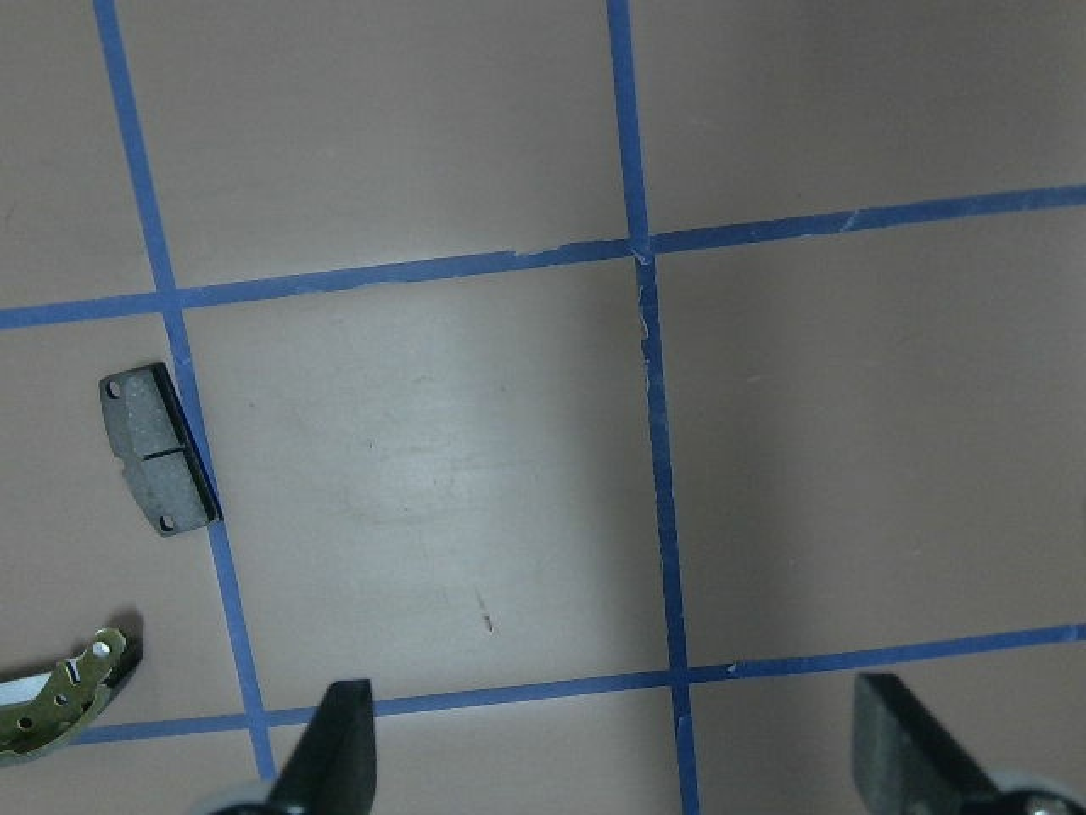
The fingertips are 25.6 cm off the tabletop.
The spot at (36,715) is 2.3 cm above the tabletop.
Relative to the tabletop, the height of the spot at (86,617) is 0.0 cm.
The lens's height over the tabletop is 40.1 cm.
